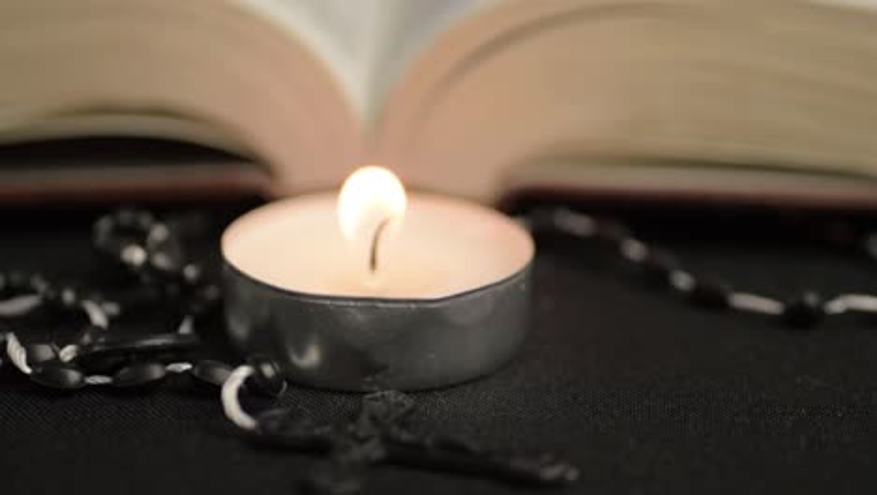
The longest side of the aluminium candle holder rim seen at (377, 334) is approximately 1.4 in.
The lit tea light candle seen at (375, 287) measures 1.5 in across.
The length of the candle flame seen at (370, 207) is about 0.5 in.
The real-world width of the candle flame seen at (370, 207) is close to 0.3 in.
